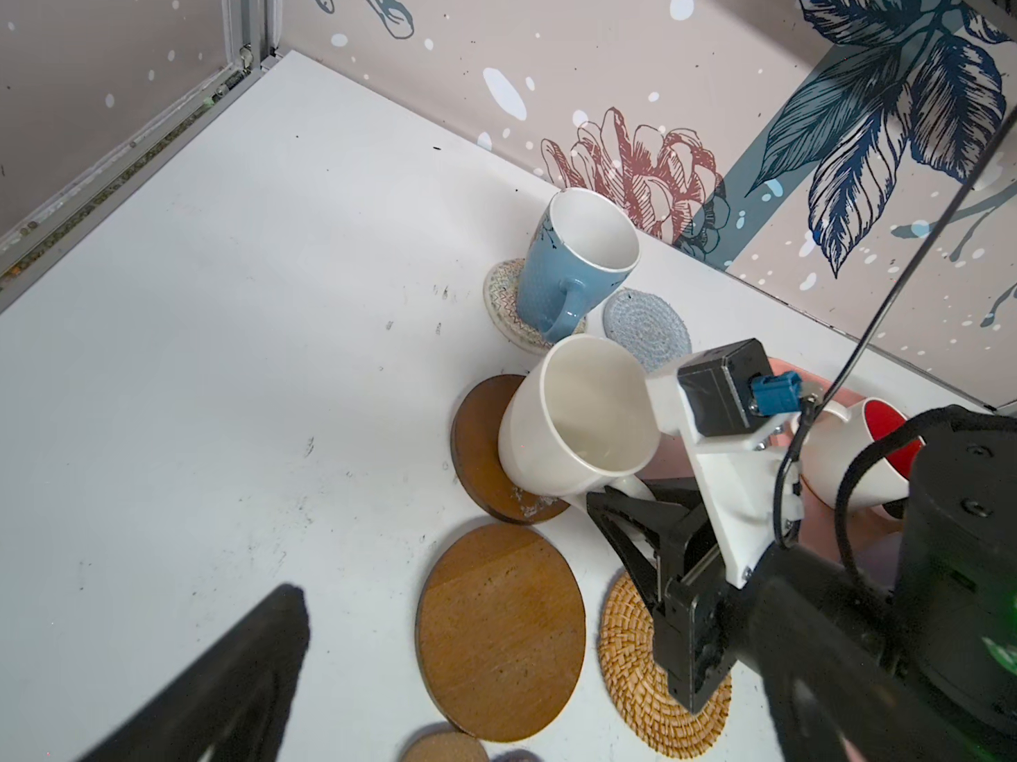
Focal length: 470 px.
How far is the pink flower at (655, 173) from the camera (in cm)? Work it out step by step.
Real size: about 18.4 cm
Edges: (578, 132), (706, 201)
Size in the image = sqrt((706 - 578)^2 + (201 - 132)^2) = 145 px
Distance = focal length * real size / size in the image = 470 * 18.4 / 145 = 59.6 cm
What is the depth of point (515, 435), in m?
0.30
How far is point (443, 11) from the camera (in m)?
0.49
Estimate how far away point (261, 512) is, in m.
0.27
